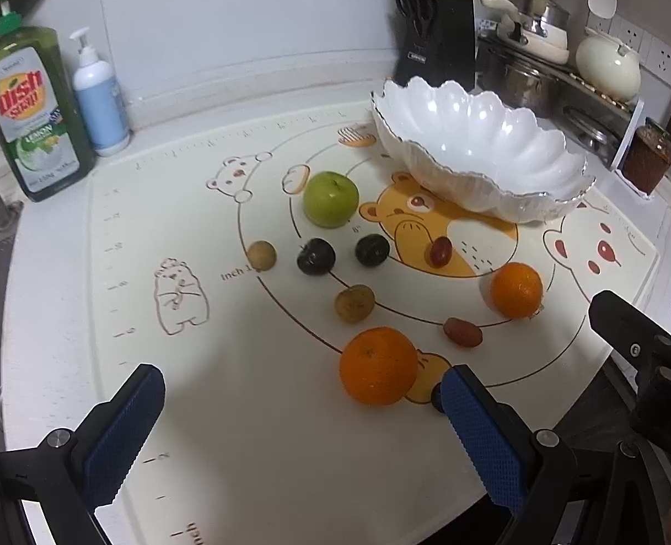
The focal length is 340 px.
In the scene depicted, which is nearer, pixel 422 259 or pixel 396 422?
pixel 396 422

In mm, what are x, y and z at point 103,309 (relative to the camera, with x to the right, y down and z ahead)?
(-187, 31, 227)

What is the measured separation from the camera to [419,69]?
536mm

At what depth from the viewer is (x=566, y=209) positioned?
0.933ft

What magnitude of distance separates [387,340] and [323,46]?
21.45 inches

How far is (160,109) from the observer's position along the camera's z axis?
1.384ft

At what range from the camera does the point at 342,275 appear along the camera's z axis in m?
0.27

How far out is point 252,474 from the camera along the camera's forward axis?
0.17 meters

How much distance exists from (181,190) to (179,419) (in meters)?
0.24

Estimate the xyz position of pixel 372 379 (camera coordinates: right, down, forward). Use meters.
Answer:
(0.022, 0.059, 0.182)

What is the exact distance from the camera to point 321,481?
17.1 centimetres

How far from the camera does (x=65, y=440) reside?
0.06m

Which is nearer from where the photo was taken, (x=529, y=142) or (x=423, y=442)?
(x=423, y=442)

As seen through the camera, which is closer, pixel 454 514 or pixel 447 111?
pixel 454 514

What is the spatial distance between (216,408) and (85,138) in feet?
1.25

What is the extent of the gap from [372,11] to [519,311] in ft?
1.89

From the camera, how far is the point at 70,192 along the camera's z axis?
0.32 m

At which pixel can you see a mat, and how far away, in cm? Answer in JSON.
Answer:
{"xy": [208, 426], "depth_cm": 18.5}
